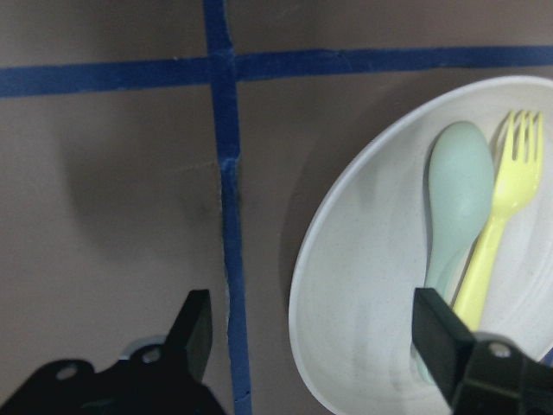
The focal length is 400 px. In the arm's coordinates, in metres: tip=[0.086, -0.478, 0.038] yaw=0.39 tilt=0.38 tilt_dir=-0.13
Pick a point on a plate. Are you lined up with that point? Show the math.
Plate: at (359, 268)
Where the gripper would land: (300, 285)
Error right in the image ≈ 0.044 m
Error up in the image ≈ -0.017 m, after correcting for the viewing angle (in raw pixels, the point is above the landing spot)
Image right, in the arm's axes = (cos(yaw), sin(yaw)) = (cos(0.39), sin(0.39)) = (0.925, 0.380)
Image up, in the arm's axes = (-sin(yaw), cos(yaw)) = (-0.380, 0.925)
Move = error right × image right + error up × image up = 0.044 × (0.925, 0.380) + (-0.017) × (-0.380, 0.925) = (0.047, 0.001) m
Target = tip + move = (0.086, -0.478) + (0.047, 0.001) = (0.133, -0.477) m
Distance to move = √(0.047² + 0.001²) = 0.047 m
Lined up (within 0.02 m)? 0.047 ≥ 0.02, so no
